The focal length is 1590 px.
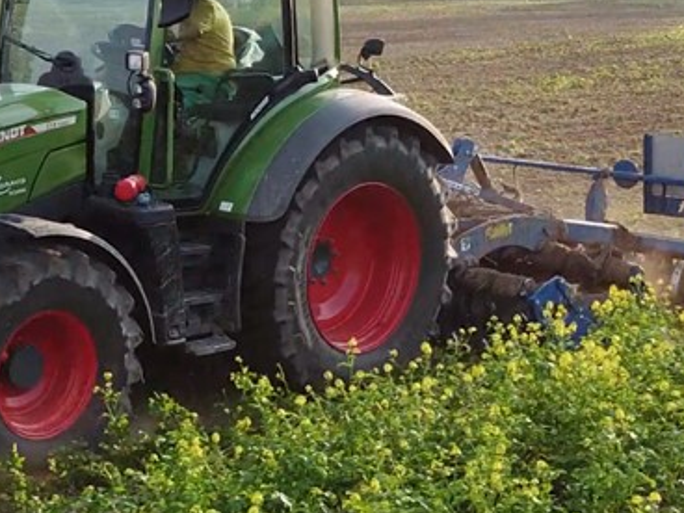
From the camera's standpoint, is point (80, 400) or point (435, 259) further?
point (435, 259)

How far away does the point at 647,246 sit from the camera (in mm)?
9793

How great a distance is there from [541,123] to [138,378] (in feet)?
41.9

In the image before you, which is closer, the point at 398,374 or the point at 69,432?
the point at 69,432

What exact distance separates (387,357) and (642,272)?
209cm

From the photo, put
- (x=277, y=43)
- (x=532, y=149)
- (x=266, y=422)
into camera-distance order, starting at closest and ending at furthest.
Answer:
(x=266, y=422) < (x=277, y=43) < (x=532, y=149)

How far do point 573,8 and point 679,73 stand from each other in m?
18.9

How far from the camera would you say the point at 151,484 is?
19.8 ft

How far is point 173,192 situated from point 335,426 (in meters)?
1.52

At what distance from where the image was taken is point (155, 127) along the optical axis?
24.8ft

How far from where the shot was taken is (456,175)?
417 inches

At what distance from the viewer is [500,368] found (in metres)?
7.57

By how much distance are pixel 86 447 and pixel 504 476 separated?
1.79m

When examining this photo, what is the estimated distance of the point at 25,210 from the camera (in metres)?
7.13

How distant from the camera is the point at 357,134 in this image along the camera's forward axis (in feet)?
27.0

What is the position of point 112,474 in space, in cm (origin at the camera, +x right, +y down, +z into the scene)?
(-93, 89, 642)

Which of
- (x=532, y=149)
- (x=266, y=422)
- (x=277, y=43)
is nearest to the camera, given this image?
(x=266, y=422)

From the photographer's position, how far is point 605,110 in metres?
20.4

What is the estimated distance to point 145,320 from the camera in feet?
24.1

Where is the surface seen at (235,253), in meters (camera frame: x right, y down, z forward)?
(-0.52, -0.01, 7.77)

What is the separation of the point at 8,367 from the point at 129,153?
1373mm

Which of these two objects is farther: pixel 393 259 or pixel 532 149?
pixel 532 149

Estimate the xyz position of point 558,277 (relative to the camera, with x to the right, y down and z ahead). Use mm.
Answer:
(1173, 116, 9178)
